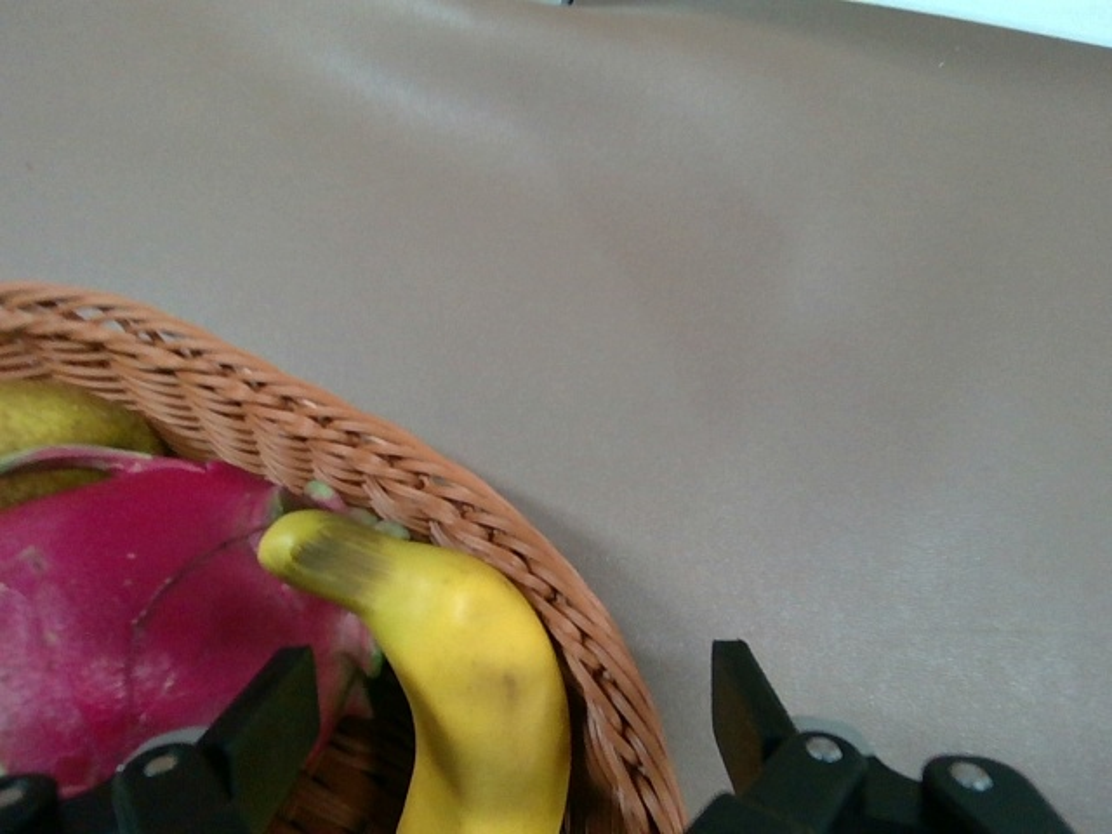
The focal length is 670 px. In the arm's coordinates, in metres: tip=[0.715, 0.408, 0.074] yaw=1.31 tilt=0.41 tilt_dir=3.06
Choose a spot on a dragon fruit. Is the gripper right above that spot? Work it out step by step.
Dragon fruit: at (124, 608)
Going straight down, the gripper lands at: (515, 664)
Error right in the image ≈ -0.085 m
Error up in the image ≈ 0.015 m
Image right, in the arm's axes = (cos(yaw), sin(yaw)) = (cos(1.31), sin(1.31)) = (0.258, 0.966)
Image up, in the arm's axes = (-sin(yaw), cos(yaw)) = (-0.966, 0.258)
Move = error right · image right + error up · image up = -0.085 · (0.258, 0.966) + 0.015 · (-0.966, 0.258) = (-0.036, -0.078) m
New position = tip + move = (0.715, 0.408) + (-0.036, -0.078) = (0.679, 0.330) m
Length of the move = √((-0.036)² + (-0.078)²) = 0.086 m
Lined up (within 0.02 m)? 0.086 ≥ 0.02, so no
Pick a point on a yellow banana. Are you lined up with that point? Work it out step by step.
Yellow banana: at (463, 678)
Going straight down, the gripper lands at: (515, 664)
Error right in the image ≈ -0.012 m
Error up in the image ≈ -0.002 m
Image right, in the arm's axes = (cos(yaw), sin(yaw)) = (cos(1.31), sin(1.31)) = (0.258, 0.966)
Image up, in the arm's axes = (-sin(yaw), cos(yaw)) = (-0.966, 0.258)
Move = error right · image right + error up · image up = -0.012 · (0.258, 0.966) + (-0.002) · (-0.966, 0.258) = (-0.001, -0.012) m
New position = tip + move = (0.715, 0.408) + (-0.001, -0.012) = (0.714, 0.396) m
Length of the move = √((-0.001)² + (-0.012)²) = 0.012 m
Lined up (within 0.02 m)? 0.012 < 0.02, so yes
